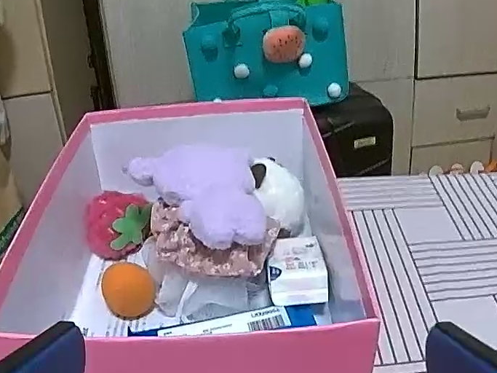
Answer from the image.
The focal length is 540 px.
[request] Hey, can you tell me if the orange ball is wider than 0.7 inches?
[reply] Yep
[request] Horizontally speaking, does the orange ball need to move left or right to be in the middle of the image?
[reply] Right
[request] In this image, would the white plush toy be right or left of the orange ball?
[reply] Right
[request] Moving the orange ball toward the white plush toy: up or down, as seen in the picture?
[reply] Up
